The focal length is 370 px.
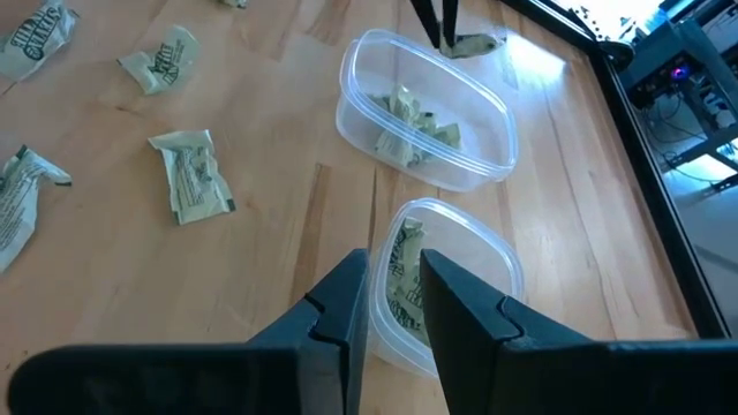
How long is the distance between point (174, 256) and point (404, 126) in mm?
156

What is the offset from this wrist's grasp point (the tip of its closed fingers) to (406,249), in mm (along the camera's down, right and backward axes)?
(6, 11, -100)

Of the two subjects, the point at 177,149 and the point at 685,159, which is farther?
the point at 685,159

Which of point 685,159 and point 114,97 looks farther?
point 685,159

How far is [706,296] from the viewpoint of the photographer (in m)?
0.368

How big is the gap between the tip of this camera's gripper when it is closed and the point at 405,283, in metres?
0.114

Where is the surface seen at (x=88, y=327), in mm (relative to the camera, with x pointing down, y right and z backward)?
(53, -120, -160)

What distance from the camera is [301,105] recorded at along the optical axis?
0.904ft

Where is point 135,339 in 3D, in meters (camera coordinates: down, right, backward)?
(0.059, -0.103, -0.165)

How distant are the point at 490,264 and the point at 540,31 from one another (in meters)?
0.496

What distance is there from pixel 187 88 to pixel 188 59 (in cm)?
1.9

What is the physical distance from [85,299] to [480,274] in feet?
0.653

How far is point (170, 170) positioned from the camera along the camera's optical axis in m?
0.203

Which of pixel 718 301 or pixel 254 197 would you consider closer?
pixel 254 197

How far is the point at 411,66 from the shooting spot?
1.044 ft

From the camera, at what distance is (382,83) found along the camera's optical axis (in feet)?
1.056

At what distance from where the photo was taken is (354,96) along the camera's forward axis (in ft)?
0.790

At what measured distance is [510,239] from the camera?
307 millimetres

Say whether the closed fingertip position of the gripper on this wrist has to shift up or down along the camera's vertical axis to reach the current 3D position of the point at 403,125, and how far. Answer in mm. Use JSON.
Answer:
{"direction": "up", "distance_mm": 71}

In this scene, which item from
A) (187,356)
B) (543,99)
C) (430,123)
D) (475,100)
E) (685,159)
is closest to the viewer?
(187,356)

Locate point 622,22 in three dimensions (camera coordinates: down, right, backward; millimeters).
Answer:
(-1746, 2424, -3560)

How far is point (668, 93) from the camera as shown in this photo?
2.974 metres

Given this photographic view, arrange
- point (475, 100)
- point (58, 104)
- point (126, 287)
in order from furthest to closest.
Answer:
point (475, 100)
point (58, 104)
point (126, 287)

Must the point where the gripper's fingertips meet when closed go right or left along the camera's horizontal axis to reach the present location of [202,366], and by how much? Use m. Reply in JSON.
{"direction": "left", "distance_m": 0.026}

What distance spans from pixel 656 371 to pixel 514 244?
0.939 ft

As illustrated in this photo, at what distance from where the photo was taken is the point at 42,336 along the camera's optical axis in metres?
0.152

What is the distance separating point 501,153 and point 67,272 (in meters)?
0.289
